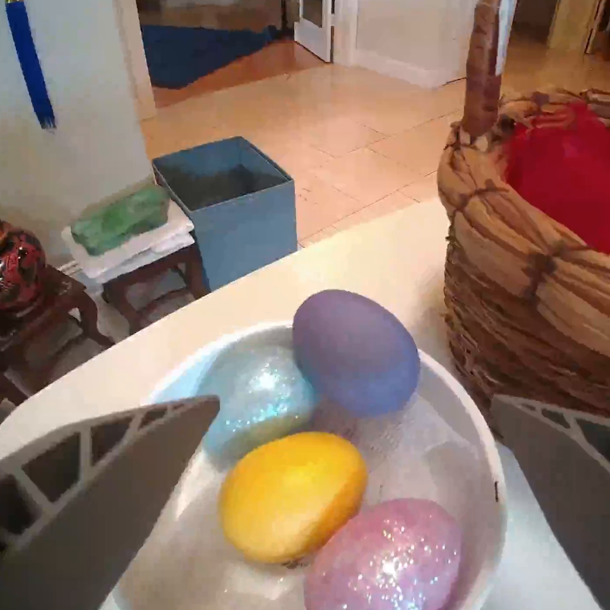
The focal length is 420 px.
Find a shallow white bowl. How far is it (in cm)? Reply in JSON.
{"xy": [479, 463], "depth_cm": 14.8}
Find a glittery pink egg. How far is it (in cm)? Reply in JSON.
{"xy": [383, 576], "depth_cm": 11.6}
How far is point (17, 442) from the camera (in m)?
0.188
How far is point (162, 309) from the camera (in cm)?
122.0
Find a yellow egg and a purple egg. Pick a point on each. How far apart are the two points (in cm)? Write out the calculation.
Yellow egg: pixel (293, 496), depth ≈ 13.3 cm
Purple egg: pixel (355, 354), depth ≈ 14.5 cm
Gap in the image plane ≈ 4.9 cm
Depth gap = 14.5 - 13.3 = 1.2 cm
Straight-line distance = sqrt(gap in the image plane^2 + depth gap^2) = sqrt(4.9^2 + 1.2^2) = 5.0 cm
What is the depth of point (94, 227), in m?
1.018
